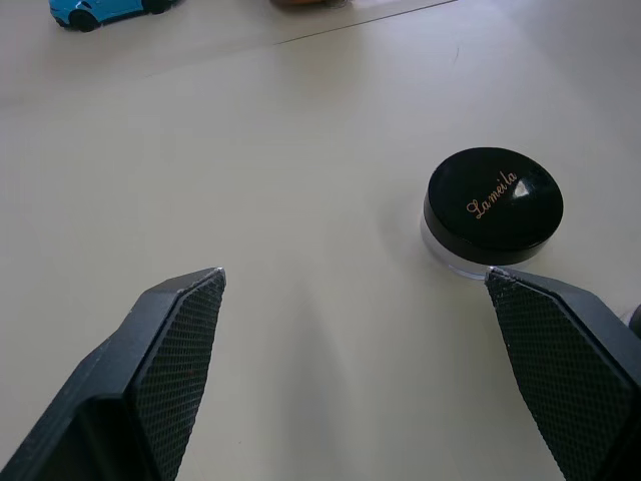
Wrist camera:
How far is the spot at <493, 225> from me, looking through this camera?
It's 6 inches away.

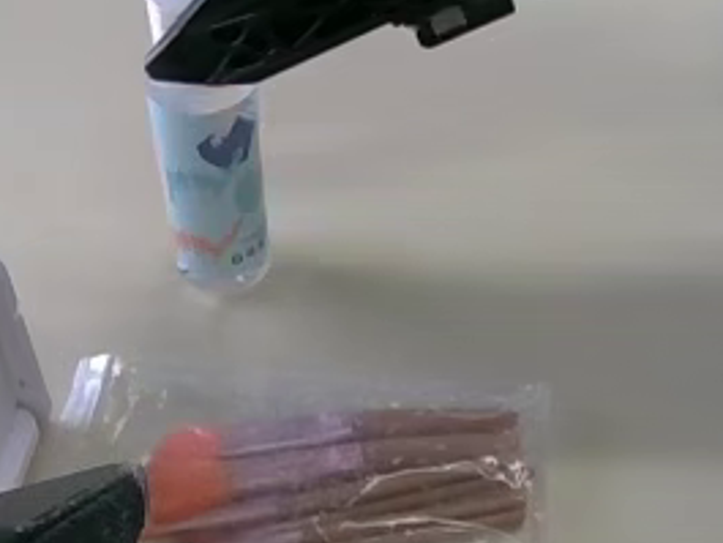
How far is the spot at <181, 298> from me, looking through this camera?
It's 14 inches away.

